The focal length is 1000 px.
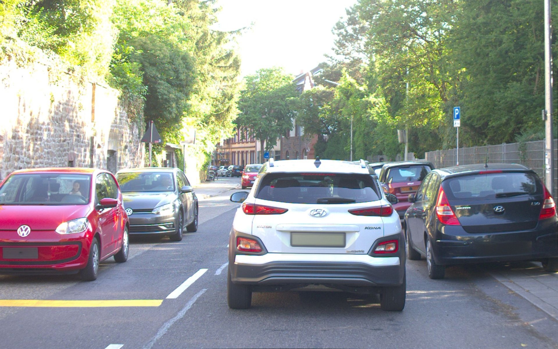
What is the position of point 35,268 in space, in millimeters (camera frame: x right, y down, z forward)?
(-3007, 1209, 12392)

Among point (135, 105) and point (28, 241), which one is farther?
point (135, 105)

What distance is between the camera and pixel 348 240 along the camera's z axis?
9321 mm

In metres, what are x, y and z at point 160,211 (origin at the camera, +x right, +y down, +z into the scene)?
(-2.20, 0.75, 18.77)

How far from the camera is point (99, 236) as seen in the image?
12679 mm

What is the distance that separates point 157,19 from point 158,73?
8.50 feet

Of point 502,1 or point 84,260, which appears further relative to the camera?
point 502,1

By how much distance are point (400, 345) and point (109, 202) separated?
6005 mm

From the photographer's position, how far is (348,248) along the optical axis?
30.5 ft

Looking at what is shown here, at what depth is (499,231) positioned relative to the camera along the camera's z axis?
1257 centimetres

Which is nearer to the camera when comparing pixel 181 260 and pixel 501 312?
pixel 501 312

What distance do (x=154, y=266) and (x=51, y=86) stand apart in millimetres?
10314

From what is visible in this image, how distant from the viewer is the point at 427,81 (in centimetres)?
4684

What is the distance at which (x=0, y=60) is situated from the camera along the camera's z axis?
20482mm

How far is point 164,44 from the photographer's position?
126 ft

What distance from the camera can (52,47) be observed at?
2529 cm

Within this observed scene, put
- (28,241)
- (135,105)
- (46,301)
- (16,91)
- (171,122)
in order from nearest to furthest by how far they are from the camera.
(46,301), (28,241), (16,91), (135,105), (171,122)

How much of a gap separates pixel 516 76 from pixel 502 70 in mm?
449

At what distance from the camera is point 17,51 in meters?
20.8

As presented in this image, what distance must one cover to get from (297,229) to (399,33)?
31873 millimetres

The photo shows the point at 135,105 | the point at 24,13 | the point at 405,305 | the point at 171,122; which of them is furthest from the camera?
the point at 171,122

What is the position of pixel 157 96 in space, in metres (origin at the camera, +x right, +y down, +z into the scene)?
(-4.71, -2.91, 39.32)

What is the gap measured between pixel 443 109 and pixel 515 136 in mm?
13117
